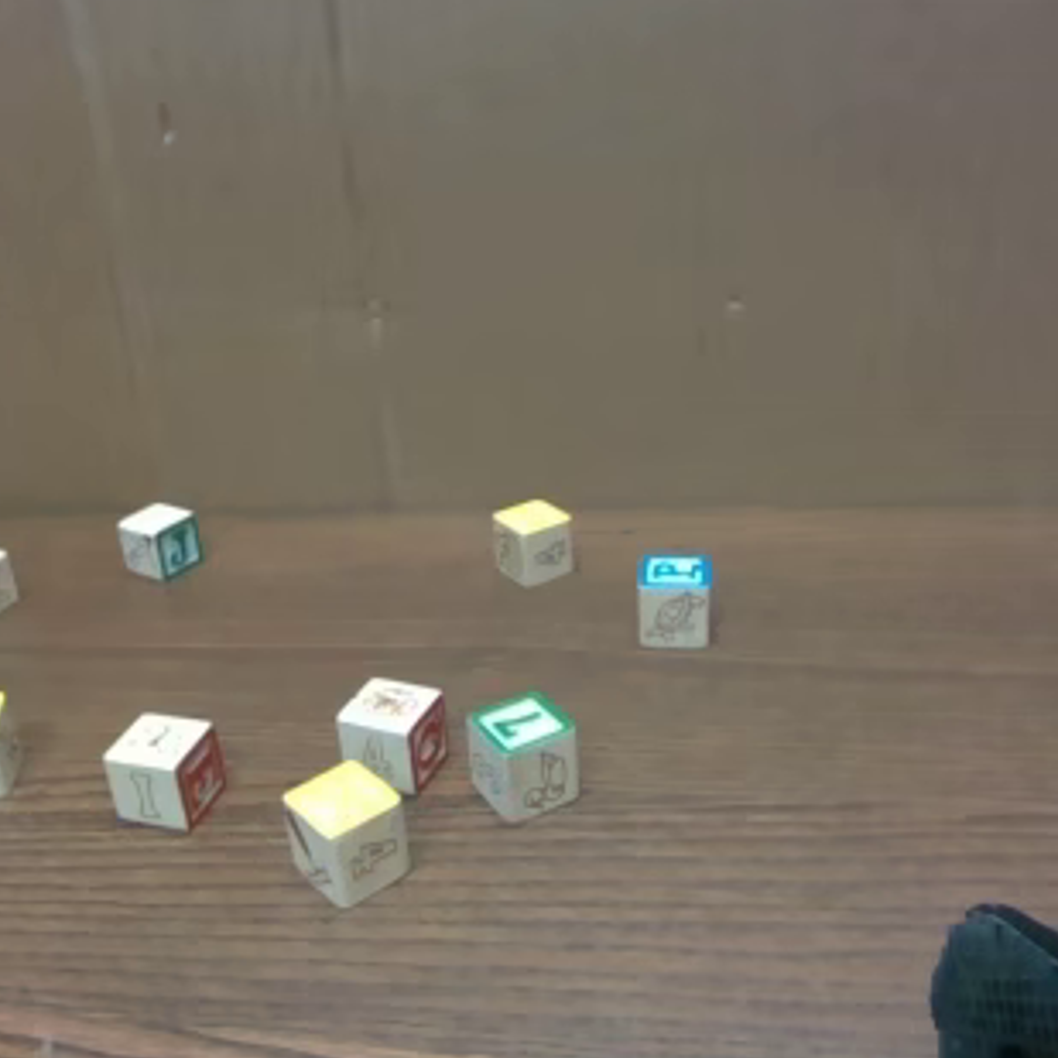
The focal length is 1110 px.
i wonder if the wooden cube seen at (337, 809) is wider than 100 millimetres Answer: No
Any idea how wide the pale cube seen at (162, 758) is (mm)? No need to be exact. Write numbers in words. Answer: Forty-five millimetres
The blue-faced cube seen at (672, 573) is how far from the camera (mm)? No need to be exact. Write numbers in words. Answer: Four hundred eighty millimetres
